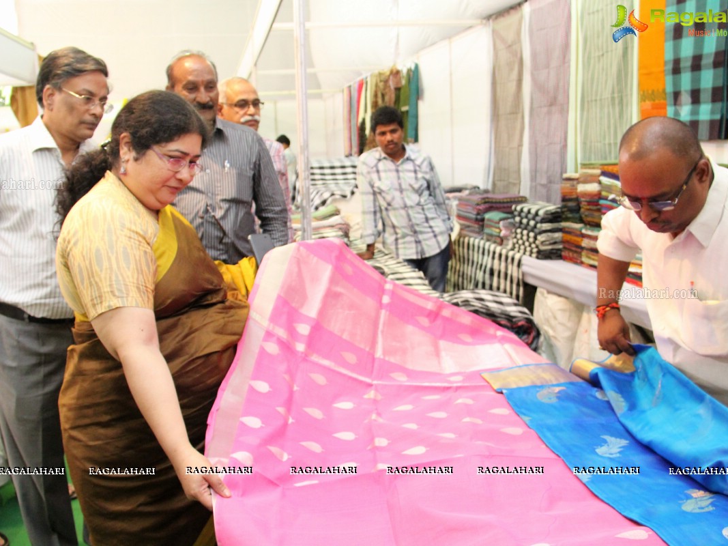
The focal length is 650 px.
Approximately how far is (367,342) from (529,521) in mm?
975

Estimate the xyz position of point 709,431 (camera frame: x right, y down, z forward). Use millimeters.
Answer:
(797, 365, 1495)

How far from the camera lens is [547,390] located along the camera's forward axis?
1943 mm

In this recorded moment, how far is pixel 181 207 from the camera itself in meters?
2.43

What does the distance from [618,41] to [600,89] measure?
11.6 inches

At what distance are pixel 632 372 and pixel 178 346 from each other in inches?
51.5

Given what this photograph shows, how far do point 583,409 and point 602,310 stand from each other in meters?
0.39

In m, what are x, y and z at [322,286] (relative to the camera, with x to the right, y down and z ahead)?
(-0.14, 0.05, 2.25)

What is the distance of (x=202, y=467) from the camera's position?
4.25ft

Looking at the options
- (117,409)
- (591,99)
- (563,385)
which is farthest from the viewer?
(591,99)

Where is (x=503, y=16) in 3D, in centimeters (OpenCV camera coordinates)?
(106, -195, 492)

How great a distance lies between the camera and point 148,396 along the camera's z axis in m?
1.32

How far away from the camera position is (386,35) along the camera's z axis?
692 cm

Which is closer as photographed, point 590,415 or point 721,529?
point 721,529

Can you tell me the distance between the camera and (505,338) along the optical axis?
7.77ft

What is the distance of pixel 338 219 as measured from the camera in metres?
5.21

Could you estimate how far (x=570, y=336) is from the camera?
355 cm

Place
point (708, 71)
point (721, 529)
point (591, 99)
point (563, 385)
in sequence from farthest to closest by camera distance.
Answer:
point (591, 99) → point (708, 71) → point (563, 385) → point (721, 529)

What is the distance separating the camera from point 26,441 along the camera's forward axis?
2.16 meters

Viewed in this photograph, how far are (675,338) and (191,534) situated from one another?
1363 millimetres

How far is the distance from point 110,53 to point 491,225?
2.65 m

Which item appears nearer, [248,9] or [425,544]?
[425,544]

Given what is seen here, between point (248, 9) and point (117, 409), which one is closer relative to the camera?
point (117, 409)
